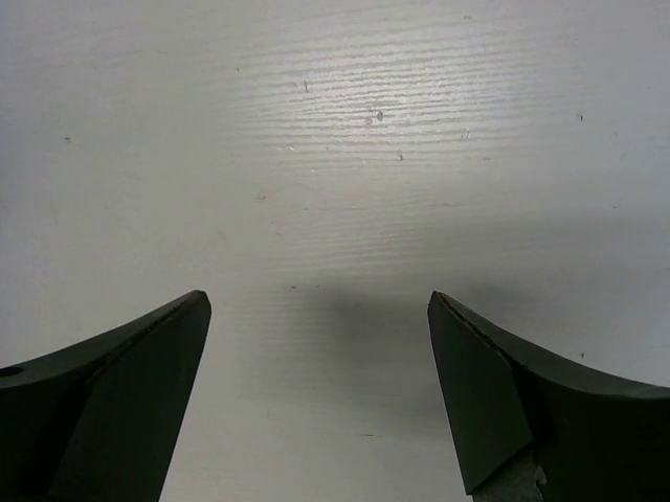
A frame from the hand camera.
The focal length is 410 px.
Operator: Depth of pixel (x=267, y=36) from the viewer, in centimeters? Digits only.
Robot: 20.5
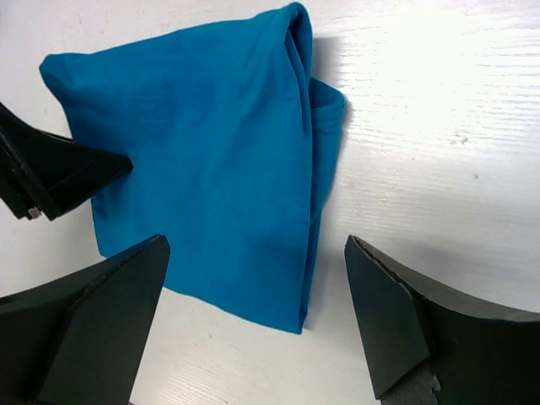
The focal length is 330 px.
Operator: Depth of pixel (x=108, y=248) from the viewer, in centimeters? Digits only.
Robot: 35.6
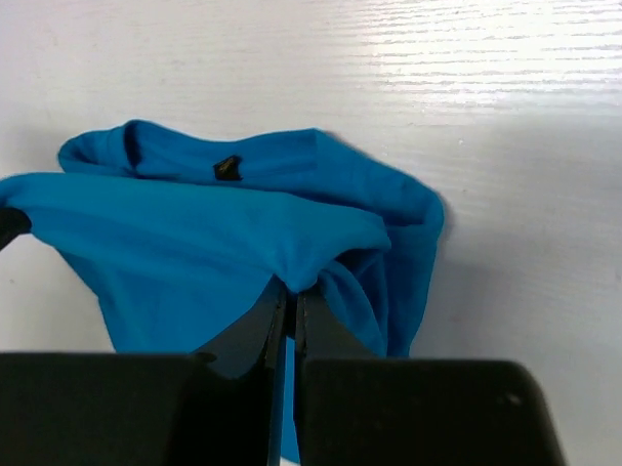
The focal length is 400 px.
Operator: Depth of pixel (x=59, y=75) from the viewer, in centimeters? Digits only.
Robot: 30.0
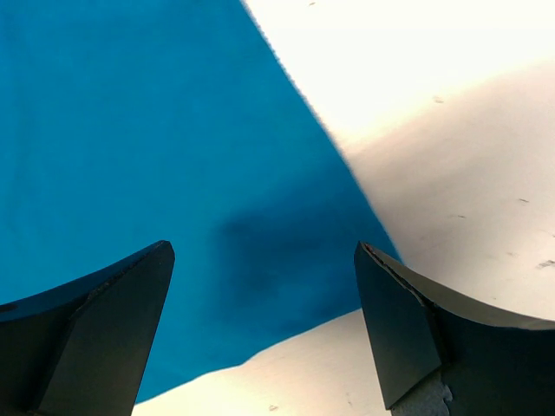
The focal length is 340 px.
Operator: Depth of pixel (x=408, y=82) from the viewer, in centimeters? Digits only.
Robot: 15.8
